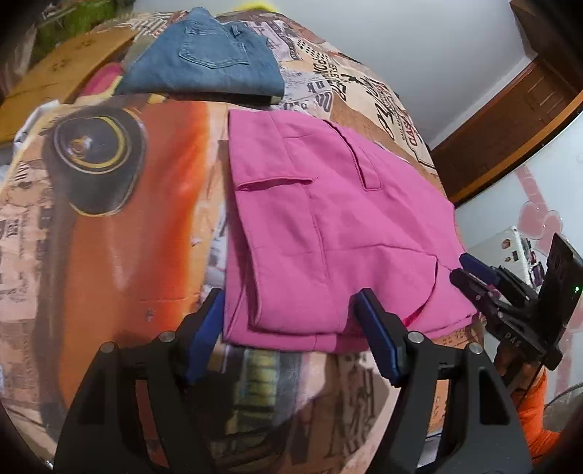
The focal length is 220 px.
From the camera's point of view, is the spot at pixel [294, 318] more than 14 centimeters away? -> No
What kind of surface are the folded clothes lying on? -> They are lying on a surface covered with patterned, printed fabric.
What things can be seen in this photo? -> A folded pink garment, a folded blue denim item, patterned fabric, and dark gripper parts are in view.
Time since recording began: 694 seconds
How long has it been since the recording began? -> It has been 694 seconds since the recording began.
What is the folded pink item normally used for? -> Being worn as clothing
